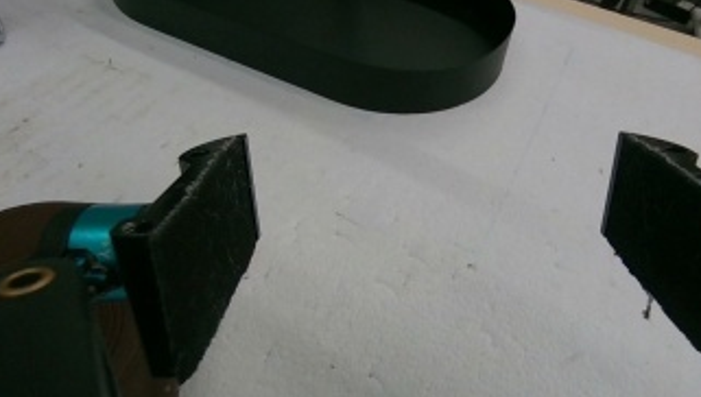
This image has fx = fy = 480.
Next: the tray at (367, 79) or point (573, 378), which is closer to the camera? Answer: Point (573, 378).
Compute the depth of point (49, 138) in camera coordinates. Answer: 24.8 centimeters.
Distance of point (658, 201) from camera < 14 centimeters? Reply YES or NO. Answer: YES.
Which has the larger distance to the camera, point (282, 265) or point (315, 114)? Answer: Point (315, 114).
please estimate depth for point (680, 40) Answer: 35.0 centimeters.
